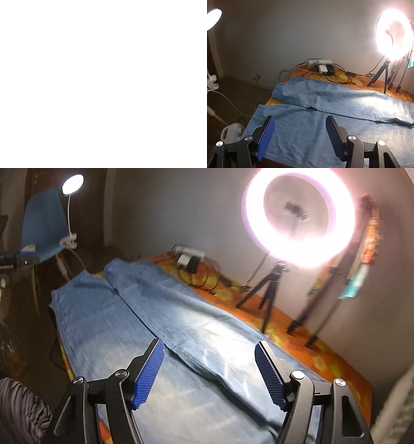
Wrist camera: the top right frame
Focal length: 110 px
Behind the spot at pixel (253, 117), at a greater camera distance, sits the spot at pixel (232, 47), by 21 inches.
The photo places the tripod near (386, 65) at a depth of 19 inches.
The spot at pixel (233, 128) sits 15 inches from the camera.
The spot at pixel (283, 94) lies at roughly 17 inches from the camera.
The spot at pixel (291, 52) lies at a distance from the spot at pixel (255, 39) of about 14 inches.
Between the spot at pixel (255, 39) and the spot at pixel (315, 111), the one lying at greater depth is the spot at pixel (255, 39).
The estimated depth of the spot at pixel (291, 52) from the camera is 29 inches.
